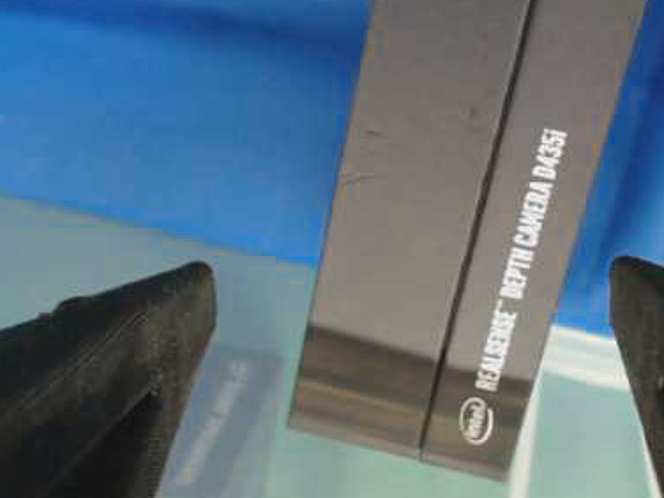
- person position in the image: Not in frame
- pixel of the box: (486, 122)
